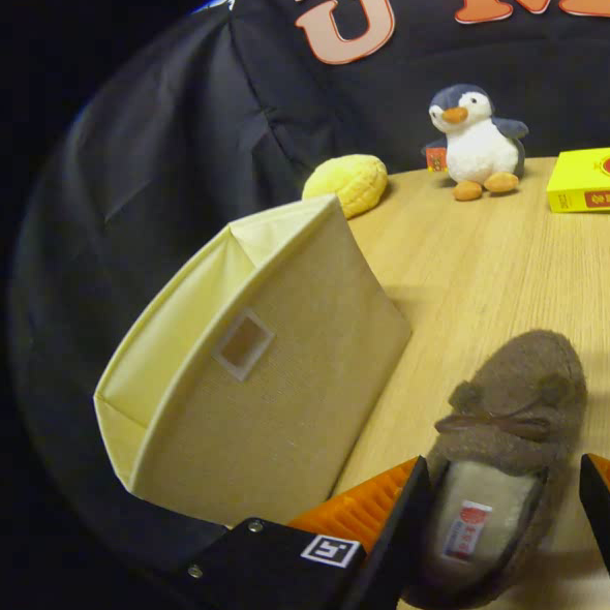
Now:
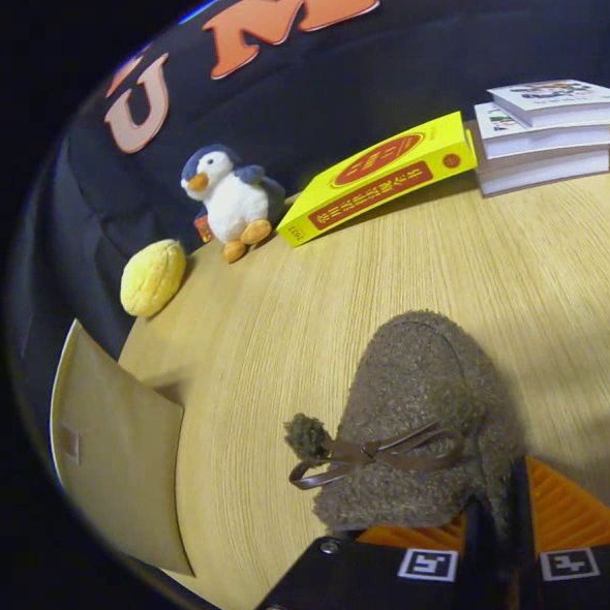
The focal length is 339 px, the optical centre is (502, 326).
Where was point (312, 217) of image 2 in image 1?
[588, 195]
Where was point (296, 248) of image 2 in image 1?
[557, 214]
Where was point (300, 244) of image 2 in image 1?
[562, 212]
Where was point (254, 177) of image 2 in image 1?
[515, 132]
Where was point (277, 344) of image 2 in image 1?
[561, 300]
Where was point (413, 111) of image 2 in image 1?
out of view
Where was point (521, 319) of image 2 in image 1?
out of view
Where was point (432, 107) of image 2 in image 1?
out of view
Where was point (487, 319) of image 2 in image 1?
out of view
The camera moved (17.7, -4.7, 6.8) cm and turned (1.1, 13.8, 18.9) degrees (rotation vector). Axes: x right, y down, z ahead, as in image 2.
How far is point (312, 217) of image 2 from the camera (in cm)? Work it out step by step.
In image 1: (588, 195)
Lens distortion: too large to triangulate
Depth: about 34.2 cm
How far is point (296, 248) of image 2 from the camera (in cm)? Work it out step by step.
In image 1: (557, 214)
Lens distortion: too large to triangulate
Depth: about 36.7 cm
